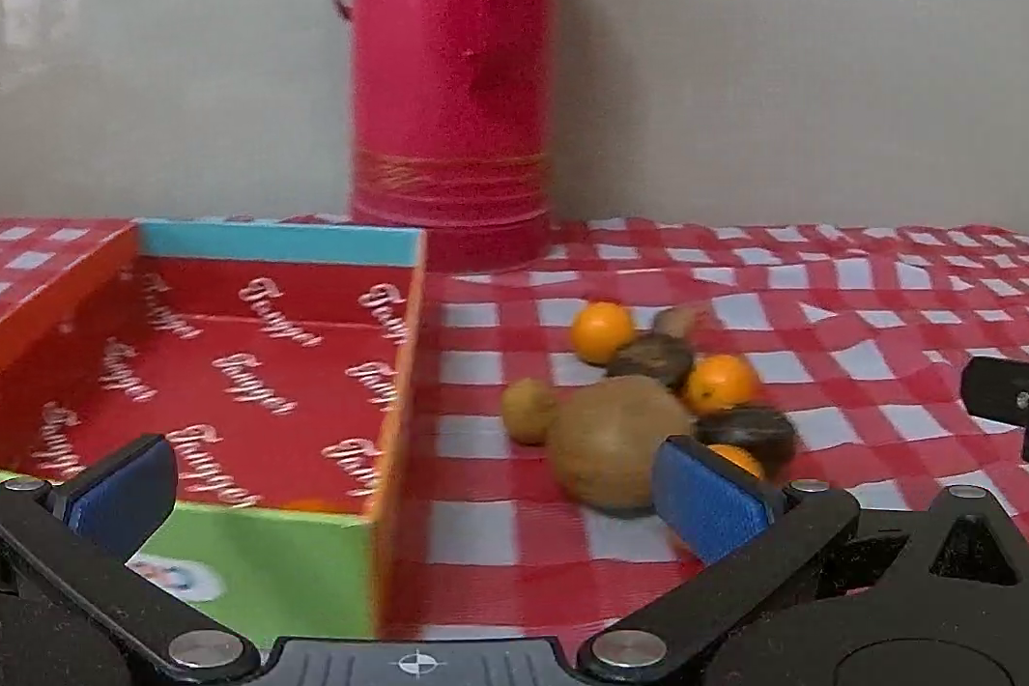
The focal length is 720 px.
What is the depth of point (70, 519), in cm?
9.1
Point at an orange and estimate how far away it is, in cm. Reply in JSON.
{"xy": [603, 325], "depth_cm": 35.7}
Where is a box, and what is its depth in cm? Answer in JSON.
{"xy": [265, 347], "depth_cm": 37.8}
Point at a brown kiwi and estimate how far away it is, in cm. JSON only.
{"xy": [609, 429], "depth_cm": 24.6}
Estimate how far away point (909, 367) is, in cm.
33.9
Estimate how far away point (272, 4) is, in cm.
58.7
